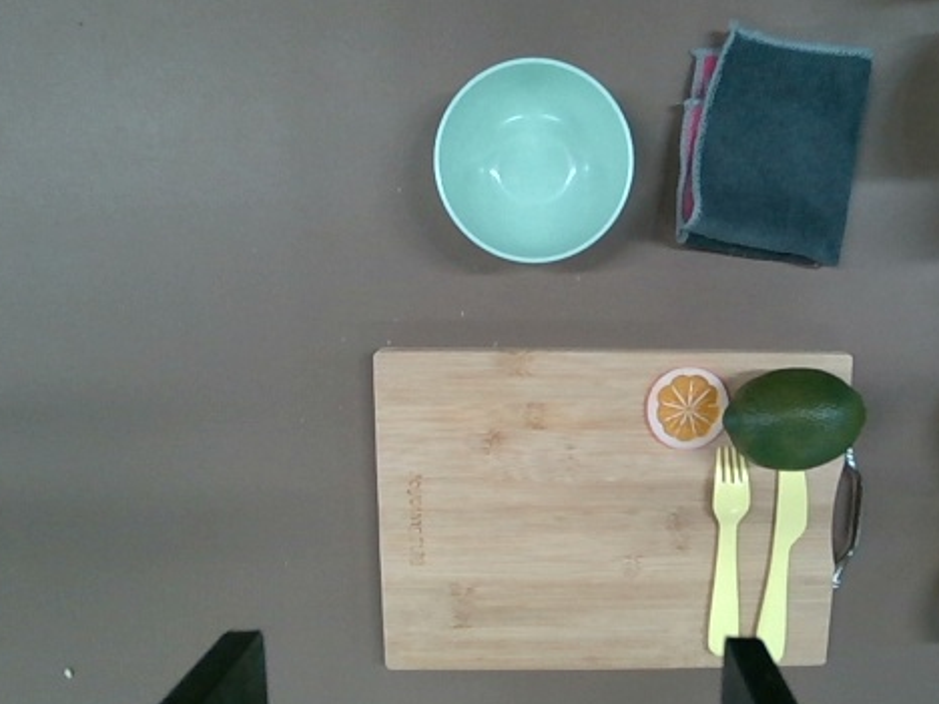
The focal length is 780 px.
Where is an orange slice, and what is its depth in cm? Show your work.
Position in the image: (689, 398)
Edges: (687, 368), (687, 448)
Size in the image = 448 − 368 = 80 px
Real size ≈ 5.7 cm
Distance from the camera = focal length × real size ÷ size in the image = 780 × 5.7 ÷ 80 = 55.6 cm
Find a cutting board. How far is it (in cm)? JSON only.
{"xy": [550, 538], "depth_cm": 55.7}
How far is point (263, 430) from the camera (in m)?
0.550
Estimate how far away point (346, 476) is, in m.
0.557
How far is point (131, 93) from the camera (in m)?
0.508
